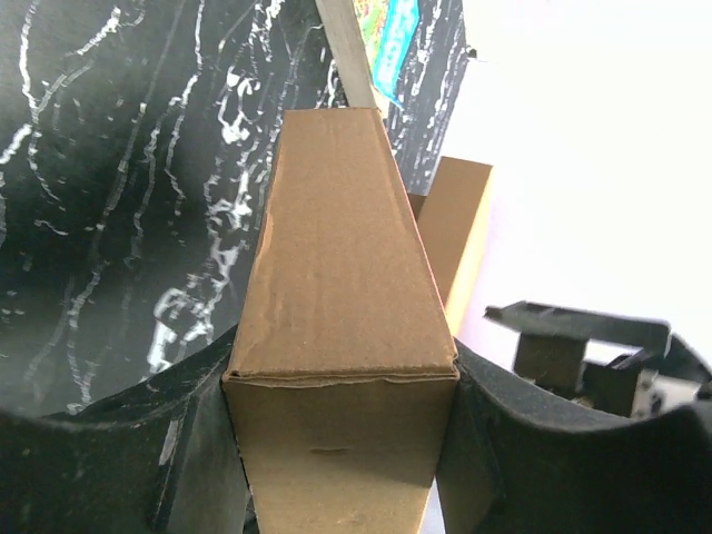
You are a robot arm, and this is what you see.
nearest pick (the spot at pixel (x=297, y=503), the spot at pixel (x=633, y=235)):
The spot at pixel (x=297, y=503)
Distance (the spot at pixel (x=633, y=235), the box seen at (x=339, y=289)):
76 cm
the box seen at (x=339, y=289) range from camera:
11 cm
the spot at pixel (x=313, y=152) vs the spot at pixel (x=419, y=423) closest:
The spot at pixel (x=419, y=423)
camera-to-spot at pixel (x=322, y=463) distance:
11 cm
